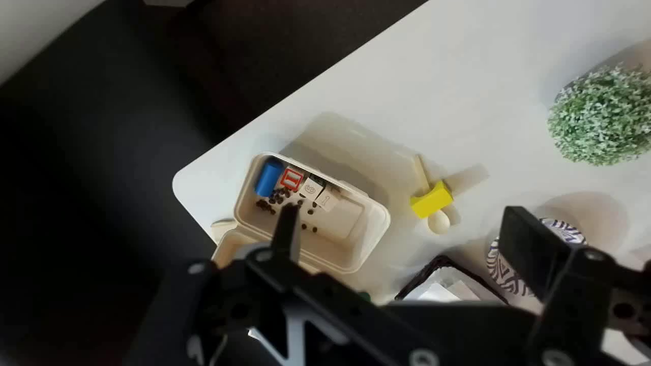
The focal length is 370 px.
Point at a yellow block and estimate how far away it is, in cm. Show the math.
Pixel: (428, 204)
Edge pixels: (413, 210), (448, 190)
Size in pixels = sqrt((448 - 413)**2 + (210 - 190)**2) = 40 px
Real size ~ 6.3 cm
Distance from the camera = focal length * real size / size in pixels = 370 * 6.3 / 40 = 58.3 cm
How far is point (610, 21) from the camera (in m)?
0.472
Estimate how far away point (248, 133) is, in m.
0.616
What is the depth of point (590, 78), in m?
0.448
